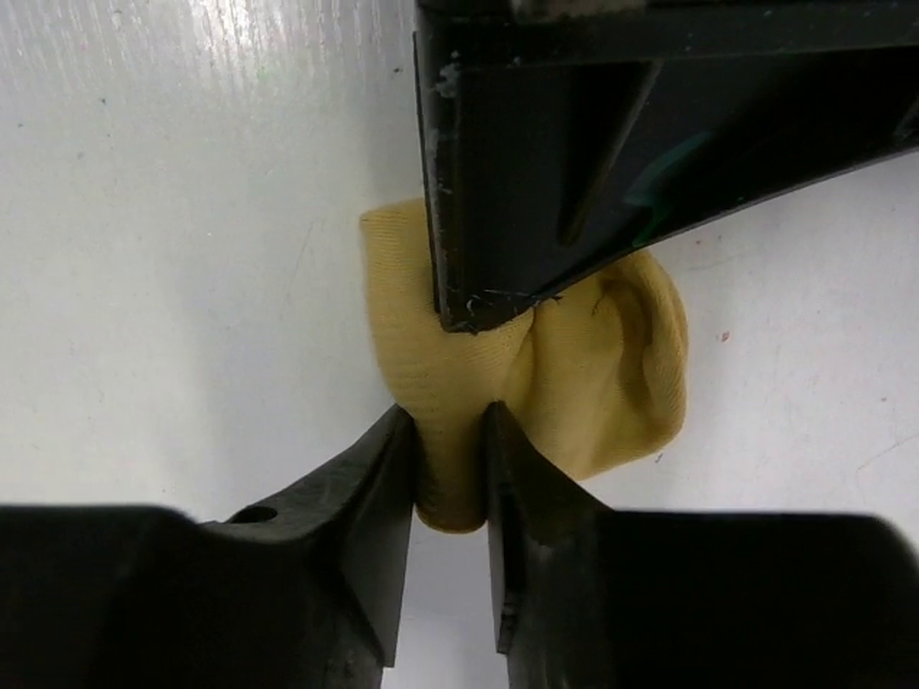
Prompt: distance left right from fingers to the mustard-yellow sock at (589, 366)? Roughly is fine.
Response: 34 mm right.

Prompt: Depth of the mustard-yellow sock from the viewer? Roughly is fine.
Response: 137 mm.

